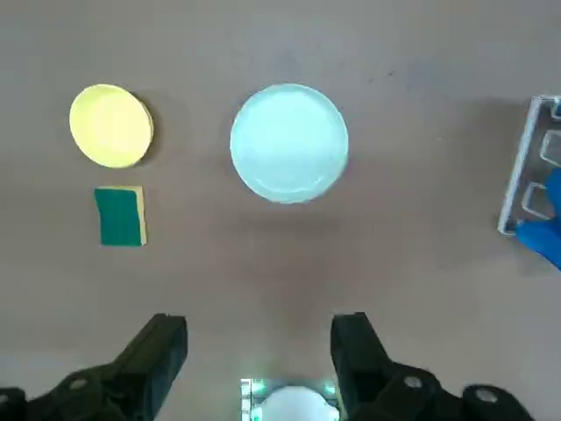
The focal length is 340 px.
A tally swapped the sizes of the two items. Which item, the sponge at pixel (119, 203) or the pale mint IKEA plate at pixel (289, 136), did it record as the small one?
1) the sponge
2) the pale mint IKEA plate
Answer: 2) the pale mint IKEA plate
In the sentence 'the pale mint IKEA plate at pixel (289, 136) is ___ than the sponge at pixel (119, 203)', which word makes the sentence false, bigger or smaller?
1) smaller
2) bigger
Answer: 1) smaller
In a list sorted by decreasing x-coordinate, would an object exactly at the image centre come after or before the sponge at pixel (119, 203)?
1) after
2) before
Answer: 2) before
